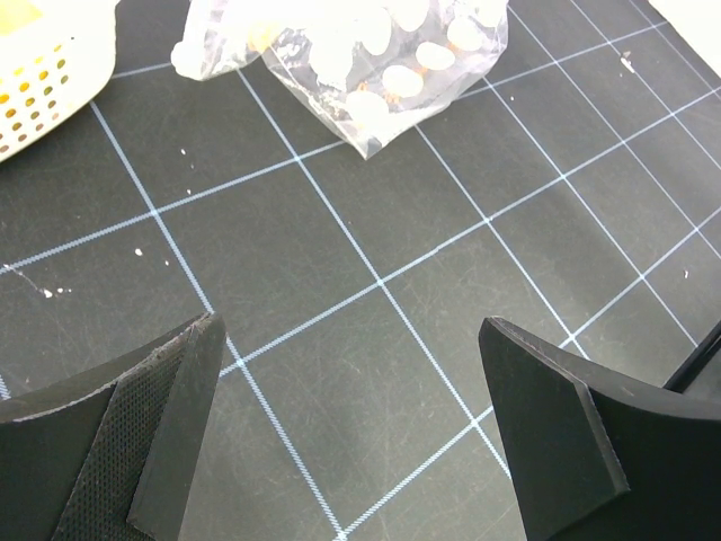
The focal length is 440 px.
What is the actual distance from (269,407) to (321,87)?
0.21 metres

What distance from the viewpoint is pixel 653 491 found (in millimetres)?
65

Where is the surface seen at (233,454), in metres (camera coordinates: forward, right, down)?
(0.233, -0.068, 0.096)

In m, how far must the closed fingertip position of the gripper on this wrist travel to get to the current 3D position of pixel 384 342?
0.14

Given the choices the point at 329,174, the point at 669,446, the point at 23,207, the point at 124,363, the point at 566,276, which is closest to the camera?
the point at 669,446

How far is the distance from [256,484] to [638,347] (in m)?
0.30

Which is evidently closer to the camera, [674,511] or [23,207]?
[674,511]

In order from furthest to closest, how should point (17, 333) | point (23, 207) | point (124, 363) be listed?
1. point (23, 207)
2. point (17, 333)
3. point (124, 363)

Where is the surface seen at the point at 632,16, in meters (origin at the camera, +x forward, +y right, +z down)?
(0.546, 0.338, -0.320)

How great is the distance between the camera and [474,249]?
0.33 meters

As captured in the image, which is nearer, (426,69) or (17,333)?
(17,333)

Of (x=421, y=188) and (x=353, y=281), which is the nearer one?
(x=353, y=281)

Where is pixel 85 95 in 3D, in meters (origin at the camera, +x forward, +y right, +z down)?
(0.268, -0.169, -0.109)

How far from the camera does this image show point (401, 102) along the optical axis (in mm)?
318

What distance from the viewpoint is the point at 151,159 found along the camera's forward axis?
28.5 cm

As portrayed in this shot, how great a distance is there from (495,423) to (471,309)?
77 mm

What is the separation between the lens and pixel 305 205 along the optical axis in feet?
1.00

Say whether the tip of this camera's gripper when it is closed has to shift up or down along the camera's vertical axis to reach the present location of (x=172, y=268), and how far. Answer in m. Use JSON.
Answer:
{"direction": "up", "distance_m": 0.021}

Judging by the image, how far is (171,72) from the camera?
0.32 meters

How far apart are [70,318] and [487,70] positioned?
1.114ft

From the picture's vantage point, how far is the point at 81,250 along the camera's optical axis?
0.25 meters

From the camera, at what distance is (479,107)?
397mm

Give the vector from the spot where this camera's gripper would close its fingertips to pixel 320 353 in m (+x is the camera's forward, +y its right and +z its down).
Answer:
(0.119, -0.022, 0.030)

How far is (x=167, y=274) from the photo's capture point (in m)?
0.26

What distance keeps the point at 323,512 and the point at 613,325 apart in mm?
258

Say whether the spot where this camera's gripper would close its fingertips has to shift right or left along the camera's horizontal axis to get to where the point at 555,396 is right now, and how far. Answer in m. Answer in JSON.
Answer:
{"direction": "right", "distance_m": 0.045}

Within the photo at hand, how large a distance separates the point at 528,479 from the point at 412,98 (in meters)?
0.28
